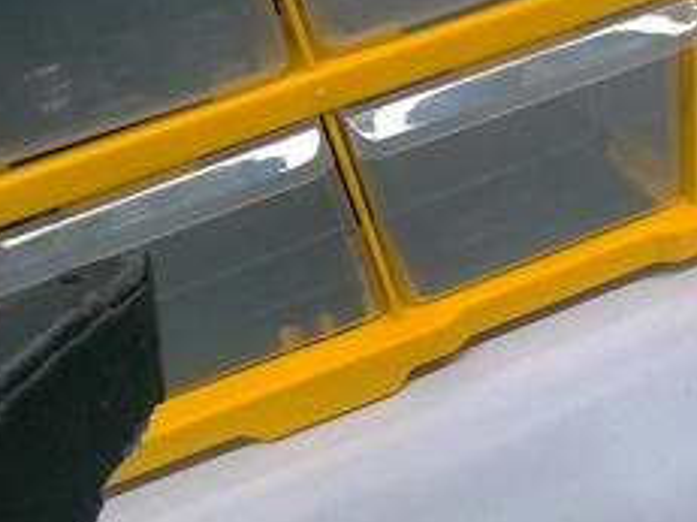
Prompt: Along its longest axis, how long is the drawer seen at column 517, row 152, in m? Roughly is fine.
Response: Around 0.11 m

